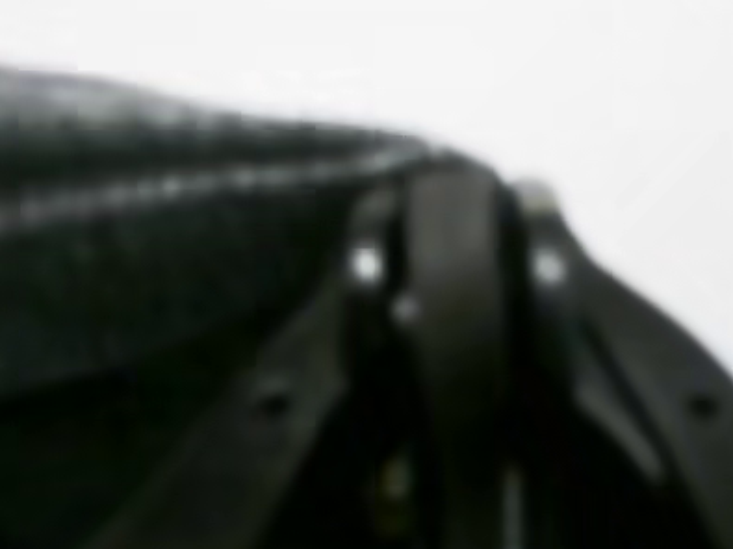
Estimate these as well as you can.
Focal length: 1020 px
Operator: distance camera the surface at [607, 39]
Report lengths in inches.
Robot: 12.2
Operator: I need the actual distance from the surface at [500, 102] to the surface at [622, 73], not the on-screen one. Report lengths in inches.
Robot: 1.8
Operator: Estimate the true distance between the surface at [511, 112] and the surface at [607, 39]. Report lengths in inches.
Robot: 2.0
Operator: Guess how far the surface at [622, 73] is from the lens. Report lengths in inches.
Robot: 12.0
